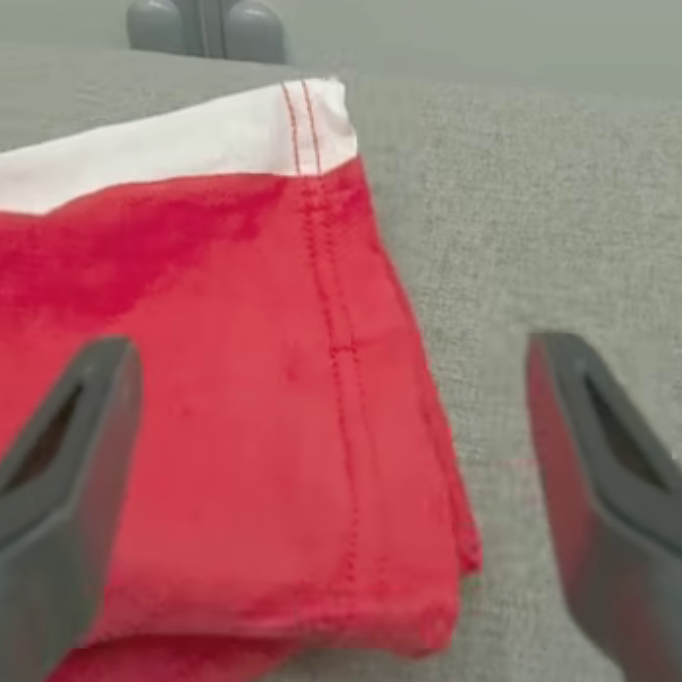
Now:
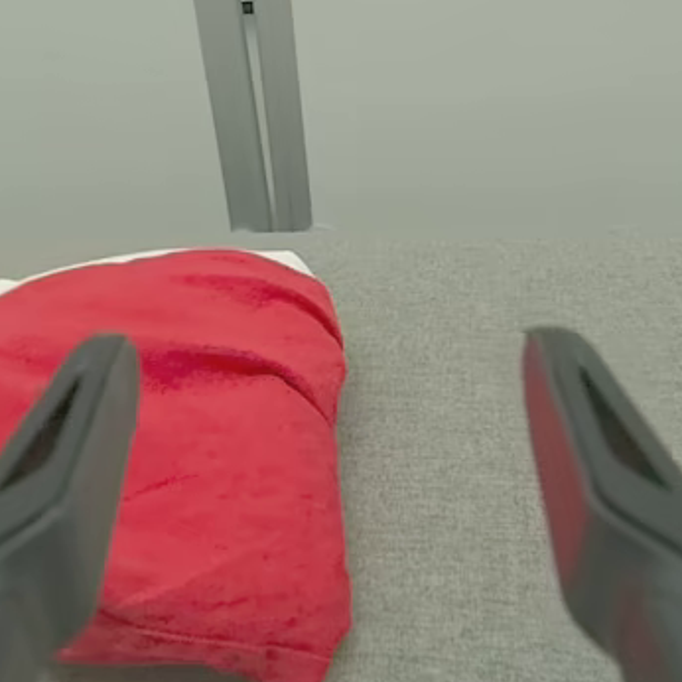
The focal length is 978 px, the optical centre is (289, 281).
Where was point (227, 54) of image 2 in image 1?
out of view
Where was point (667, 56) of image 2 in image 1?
out of view
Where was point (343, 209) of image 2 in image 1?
out of view
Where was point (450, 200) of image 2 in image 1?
out of view
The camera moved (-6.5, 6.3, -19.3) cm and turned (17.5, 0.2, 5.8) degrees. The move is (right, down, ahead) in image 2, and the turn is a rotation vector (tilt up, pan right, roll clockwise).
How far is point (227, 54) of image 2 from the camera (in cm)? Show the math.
Same point in image 1: out of view, so can't triangulate
Estimated depth ≈ 80.9 cm
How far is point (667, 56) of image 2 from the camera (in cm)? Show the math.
Same point in image 1: out of view, so can't triangulate
Estimated depth ≈ 74.9 cm
